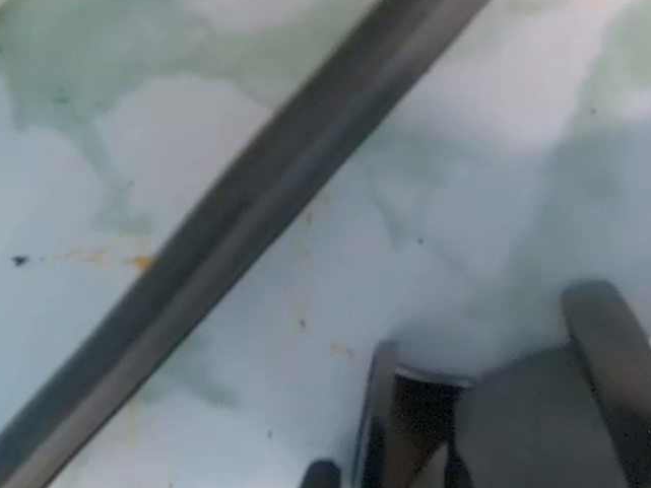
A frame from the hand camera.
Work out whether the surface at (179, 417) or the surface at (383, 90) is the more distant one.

Out of the surface at (179, 417) and the surface at (383, 90), the one further from the camera is the surface at (179, 417).

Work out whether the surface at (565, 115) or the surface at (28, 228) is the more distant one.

Out of the surface at (565, 115) and the surface at (28, 228), the one further from the camera is the surface at (28, 228).

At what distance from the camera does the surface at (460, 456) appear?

The camera's distance to the surface at (460, 456) comes out to 0.089 metres.

